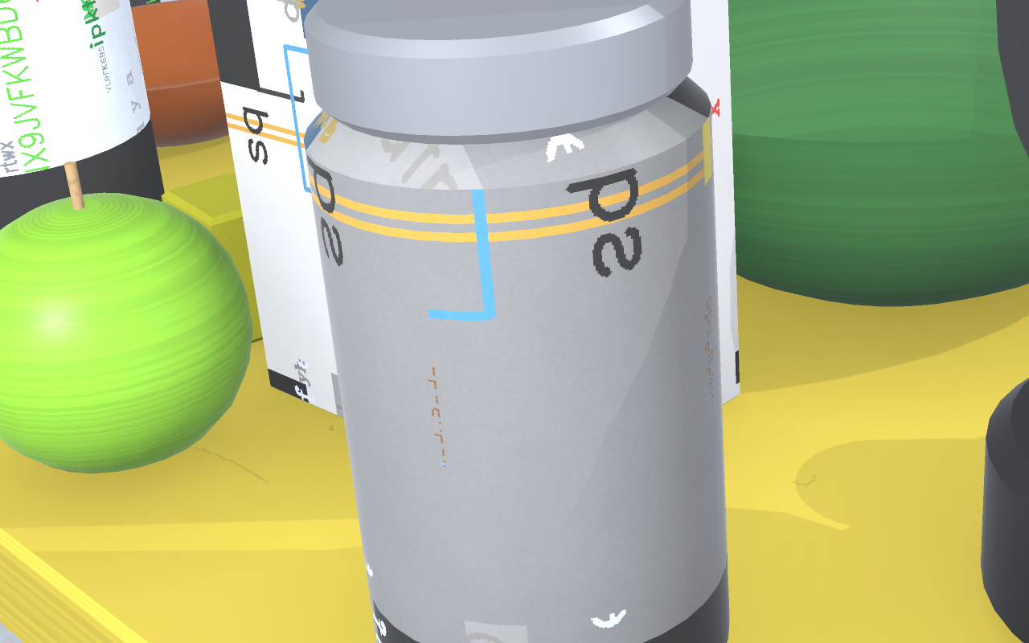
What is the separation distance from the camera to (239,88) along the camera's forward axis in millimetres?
370

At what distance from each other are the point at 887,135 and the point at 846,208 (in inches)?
5.61

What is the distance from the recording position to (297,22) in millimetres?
346

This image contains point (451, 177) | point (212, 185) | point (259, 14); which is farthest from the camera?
point (212, 185)

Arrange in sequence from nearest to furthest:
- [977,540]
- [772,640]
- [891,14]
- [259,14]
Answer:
1. [772,640]
2. [977,540]
3. [259,14]
4. [891,14]

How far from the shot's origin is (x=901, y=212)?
1.190 ft

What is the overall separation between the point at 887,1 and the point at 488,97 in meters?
0.310

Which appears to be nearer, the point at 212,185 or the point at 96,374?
the point at 96,374

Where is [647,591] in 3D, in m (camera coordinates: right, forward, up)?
(0.021, 0.264, -0.043)

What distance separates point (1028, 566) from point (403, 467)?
0.107 m

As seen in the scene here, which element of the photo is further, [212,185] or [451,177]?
[212,185]

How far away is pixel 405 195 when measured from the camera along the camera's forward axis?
0.234 m

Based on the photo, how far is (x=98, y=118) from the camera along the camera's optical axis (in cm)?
45.4

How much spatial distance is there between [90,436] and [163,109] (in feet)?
0.735

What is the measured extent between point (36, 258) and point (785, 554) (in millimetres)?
164

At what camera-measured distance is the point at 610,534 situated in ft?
0.842

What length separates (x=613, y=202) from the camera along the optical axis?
23.5 cm

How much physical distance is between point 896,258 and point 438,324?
0.167m

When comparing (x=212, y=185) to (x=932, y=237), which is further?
(x=212, y=185)

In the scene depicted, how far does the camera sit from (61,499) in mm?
367

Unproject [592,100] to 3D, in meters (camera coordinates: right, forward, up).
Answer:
(0.011, 0.231, 0.031)

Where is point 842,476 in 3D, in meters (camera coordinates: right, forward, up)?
(0.068, 0.348, -0.032)

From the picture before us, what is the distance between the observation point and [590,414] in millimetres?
247
